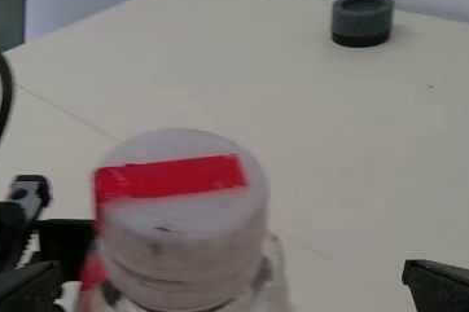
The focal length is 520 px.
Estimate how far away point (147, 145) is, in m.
0.113
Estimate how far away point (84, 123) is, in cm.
48.8
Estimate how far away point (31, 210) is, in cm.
17.5
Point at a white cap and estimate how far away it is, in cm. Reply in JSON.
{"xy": [180, 251], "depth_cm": 9.8}
